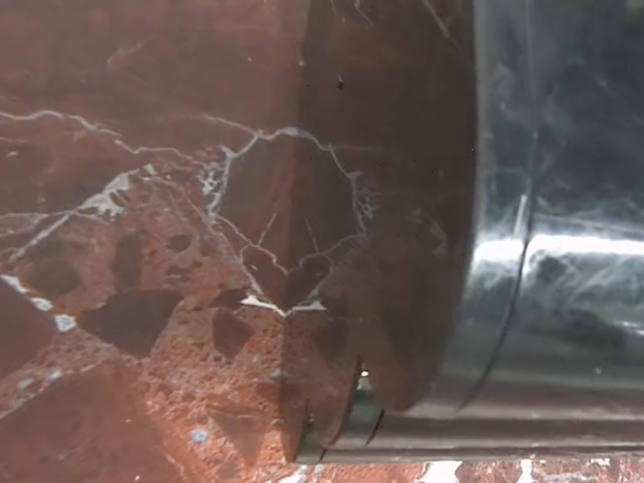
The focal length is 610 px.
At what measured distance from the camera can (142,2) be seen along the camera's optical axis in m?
0.297

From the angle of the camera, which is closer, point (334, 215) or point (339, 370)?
point (339, 370)

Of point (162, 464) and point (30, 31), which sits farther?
point (30, 31)

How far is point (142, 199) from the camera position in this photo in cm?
26.7

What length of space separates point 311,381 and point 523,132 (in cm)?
17.4

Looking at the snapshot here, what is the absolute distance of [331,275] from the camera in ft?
0.888

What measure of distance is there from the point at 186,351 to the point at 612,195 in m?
0.187

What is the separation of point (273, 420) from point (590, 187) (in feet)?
0.581

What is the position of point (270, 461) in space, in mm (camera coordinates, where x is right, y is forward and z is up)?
(-16, 242, -77)

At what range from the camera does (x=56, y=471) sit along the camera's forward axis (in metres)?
0.231

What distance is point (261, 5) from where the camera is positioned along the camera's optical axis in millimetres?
309

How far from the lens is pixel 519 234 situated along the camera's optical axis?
94 mm

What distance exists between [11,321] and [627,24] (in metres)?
0.218

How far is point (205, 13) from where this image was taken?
302mm

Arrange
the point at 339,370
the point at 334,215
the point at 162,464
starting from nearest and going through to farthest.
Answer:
the point at 162,464 → the point at 339,370 → the point at 334,215

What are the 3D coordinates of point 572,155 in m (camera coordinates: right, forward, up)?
(0.043, 0.099, 0.014)

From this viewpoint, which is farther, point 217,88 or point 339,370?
point 217,88

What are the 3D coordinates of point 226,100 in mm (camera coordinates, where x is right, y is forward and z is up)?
(-37, 289, 57)

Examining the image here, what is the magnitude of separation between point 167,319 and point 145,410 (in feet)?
0.103

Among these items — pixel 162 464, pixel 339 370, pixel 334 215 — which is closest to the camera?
pixel 162 464

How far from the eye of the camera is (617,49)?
0.361ft

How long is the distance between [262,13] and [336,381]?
16.4 cm

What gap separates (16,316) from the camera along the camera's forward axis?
0.245 m
